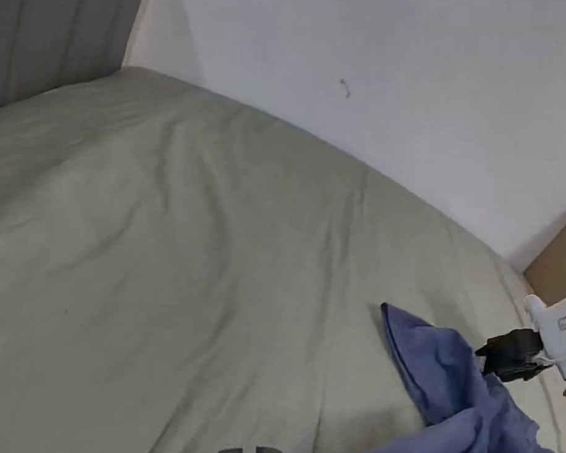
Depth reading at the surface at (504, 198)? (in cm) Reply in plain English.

It's about 104.1 cm away.

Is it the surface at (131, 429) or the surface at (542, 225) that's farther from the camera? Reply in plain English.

The surface at (542, 225), I'd say.

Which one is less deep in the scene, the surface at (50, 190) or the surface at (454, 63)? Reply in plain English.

the surface at (50, 190)

